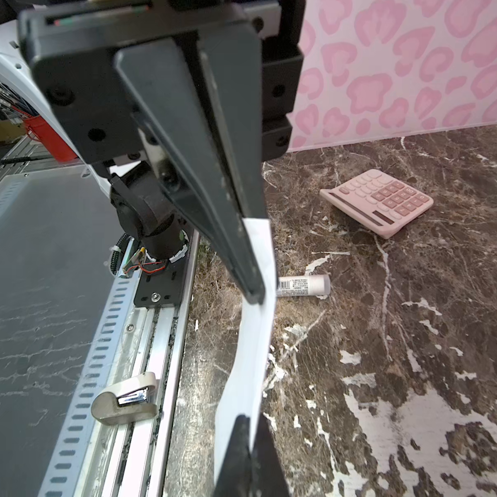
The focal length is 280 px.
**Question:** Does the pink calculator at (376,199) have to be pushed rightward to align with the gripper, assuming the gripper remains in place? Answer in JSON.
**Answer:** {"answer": false}

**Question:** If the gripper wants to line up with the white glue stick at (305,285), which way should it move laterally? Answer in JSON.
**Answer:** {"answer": "right"}

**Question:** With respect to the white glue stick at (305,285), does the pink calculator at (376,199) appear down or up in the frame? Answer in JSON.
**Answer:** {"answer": "up"}

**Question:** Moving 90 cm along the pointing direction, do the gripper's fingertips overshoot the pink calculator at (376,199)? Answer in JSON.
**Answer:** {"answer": true}

